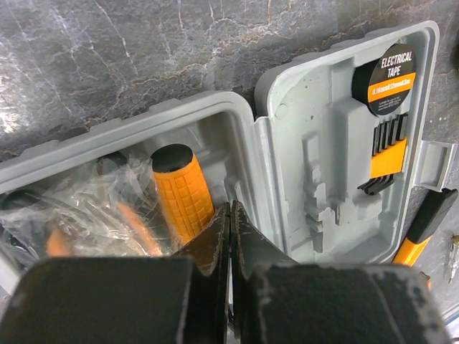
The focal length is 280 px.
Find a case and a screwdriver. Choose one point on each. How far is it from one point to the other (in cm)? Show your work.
Case: pixel (295, 163), depth ≈ 18.8 cm
Screwdriver: pixel (435, 206), depth ≈ 28.8 cm
Gap across the image ≈ 17.3 cm
Depth gap = 28.8 - 18.8 = 10.0 cm
Distance = √(gap across the image² + depth gap²) = √(17.3² + 10.0²) = 20.0 cm
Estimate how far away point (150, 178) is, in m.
0.118
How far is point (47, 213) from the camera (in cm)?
10.5
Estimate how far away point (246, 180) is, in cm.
15.2
